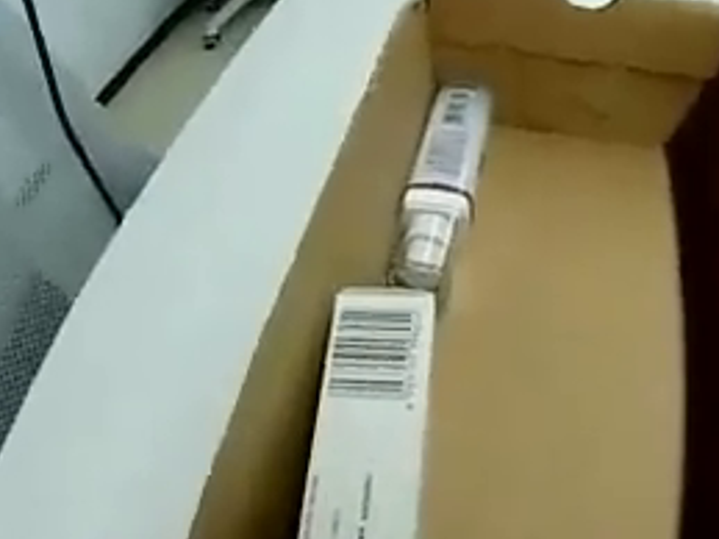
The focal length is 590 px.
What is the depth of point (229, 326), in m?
0.250
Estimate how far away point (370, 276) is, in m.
0.206
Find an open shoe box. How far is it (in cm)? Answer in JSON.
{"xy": [567, 343], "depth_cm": 21.5}
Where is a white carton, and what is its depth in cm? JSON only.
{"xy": [359, 509], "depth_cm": 13.4}
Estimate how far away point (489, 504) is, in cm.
18.9
